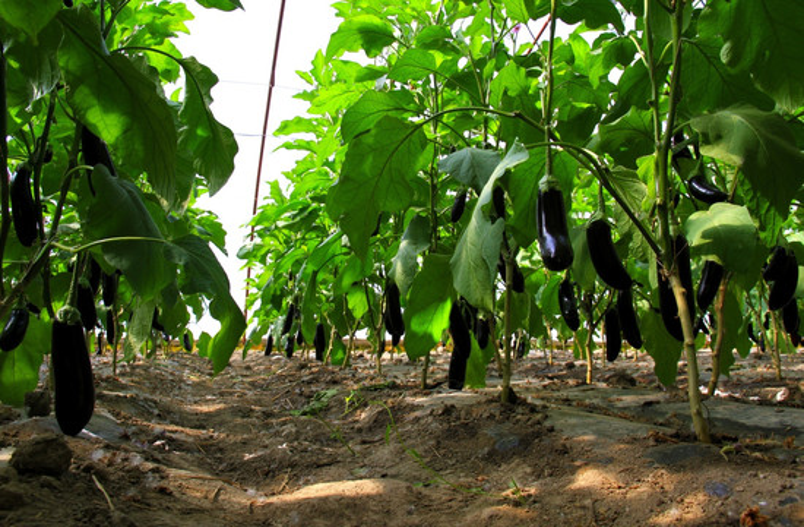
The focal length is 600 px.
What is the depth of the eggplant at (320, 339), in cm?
498.0
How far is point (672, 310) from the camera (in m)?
1.40
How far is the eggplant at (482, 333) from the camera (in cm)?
221.1
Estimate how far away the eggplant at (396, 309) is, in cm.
208.6
